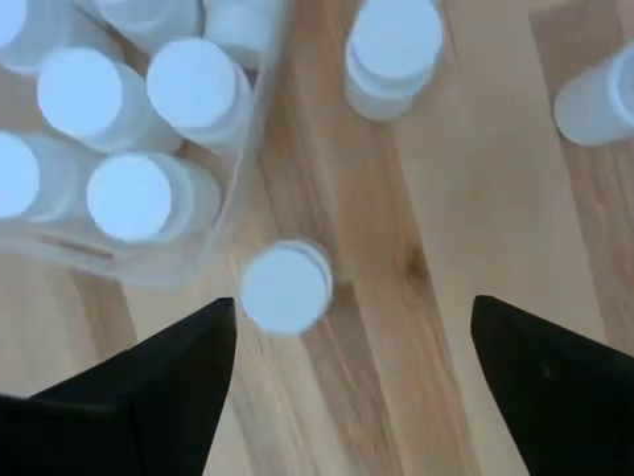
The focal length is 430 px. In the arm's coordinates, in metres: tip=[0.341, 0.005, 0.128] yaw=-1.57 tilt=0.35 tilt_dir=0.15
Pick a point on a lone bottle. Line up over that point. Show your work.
Lone bottle: pixel (287, 283)
Where the gripper would land: (351, 275)
Offset right in the picture ≈ -0.028 m
Offset up in the picture ≈ 0.003 m
Picture right, in the arm's axes = (cos(yaw), sin(yaw)) = (cos(-1.57), sin(-1.57)) = (0.001, -1.000)
Picture up, in the arm's axes = (-sin(yaw), cos(yaw)) = (1.000, 0.001)
Move = offset right × picture right + offset up × picture up = -0.028 × (0.001, -1.000) + 0.003 × (1.000, 0.001) = (0.003, 0.028) m
New position = tip + move = (0.341, 0.005) + (0.003, 0.028) = (0.344, 0.033) m
Length of the move = √(0.003² + 0.028²) = 0.028 m
Lined up already (within 0.02 m)? 0.028 ≥ 0.02, so no
